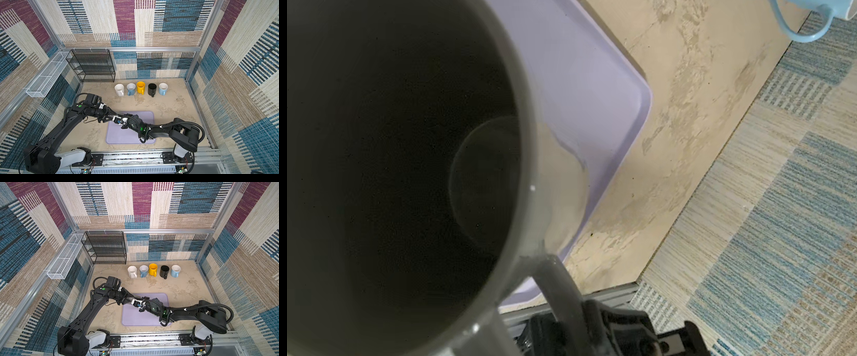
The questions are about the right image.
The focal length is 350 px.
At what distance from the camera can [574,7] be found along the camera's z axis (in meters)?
0.258

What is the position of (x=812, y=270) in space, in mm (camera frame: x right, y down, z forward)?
(435, 162, 664)

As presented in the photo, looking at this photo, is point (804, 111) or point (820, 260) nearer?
point (820, 260)

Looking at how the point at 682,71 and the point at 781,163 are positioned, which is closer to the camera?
the point at 682,71

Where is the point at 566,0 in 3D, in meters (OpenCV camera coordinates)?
(-0.006, -0.113, 0.251)

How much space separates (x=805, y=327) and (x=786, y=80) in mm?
442

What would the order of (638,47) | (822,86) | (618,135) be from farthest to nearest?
1. (822,86)
2. (618,135)
3. (638,47)

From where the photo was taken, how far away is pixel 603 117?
1.171 ft

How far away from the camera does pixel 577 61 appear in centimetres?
29.5

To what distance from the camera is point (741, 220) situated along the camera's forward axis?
739 millimetres

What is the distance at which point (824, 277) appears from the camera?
65.3 cm

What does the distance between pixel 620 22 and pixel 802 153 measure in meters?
0.562

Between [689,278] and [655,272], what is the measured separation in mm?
75

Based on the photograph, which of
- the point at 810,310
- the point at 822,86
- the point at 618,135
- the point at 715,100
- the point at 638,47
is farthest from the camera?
the point at 822,86

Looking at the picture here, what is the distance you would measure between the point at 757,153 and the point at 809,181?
3.93 inches

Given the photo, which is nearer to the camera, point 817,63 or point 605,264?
point 605,264

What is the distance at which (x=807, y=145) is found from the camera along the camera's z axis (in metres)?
0.707

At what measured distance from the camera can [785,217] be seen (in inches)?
27.67

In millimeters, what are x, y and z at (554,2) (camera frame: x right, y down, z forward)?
(-13, -112, 251)

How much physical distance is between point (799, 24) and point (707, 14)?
36.5 centimetres

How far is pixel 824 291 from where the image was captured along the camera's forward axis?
25.57 inches

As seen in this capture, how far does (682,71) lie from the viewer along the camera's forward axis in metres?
0.441

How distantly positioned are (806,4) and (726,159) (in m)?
0.371
